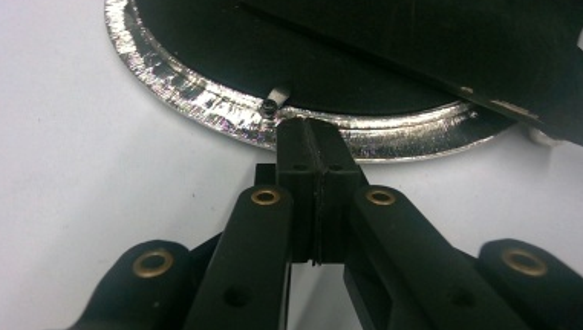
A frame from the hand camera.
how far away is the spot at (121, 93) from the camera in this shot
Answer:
Approximately 12.5 cm.
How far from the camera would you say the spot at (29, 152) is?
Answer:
Its depth is about 11.6 cm.
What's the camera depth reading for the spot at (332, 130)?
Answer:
Close to 9.5 cm.
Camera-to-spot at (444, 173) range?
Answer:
The depth is 11.1 cm.
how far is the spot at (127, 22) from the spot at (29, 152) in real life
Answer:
I'd say 6.2 cm.
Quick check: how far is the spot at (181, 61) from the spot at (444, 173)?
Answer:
Roughly 9.9 cm.
